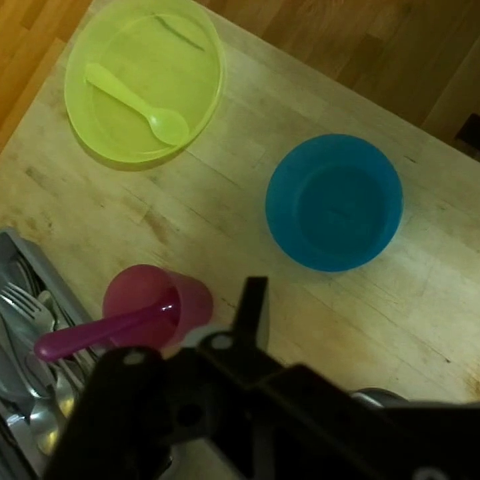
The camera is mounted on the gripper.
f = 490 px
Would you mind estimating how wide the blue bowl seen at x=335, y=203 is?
12.0 cm
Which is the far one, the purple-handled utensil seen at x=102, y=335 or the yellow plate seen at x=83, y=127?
the yellow plate
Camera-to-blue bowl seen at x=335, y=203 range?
46.3 cm
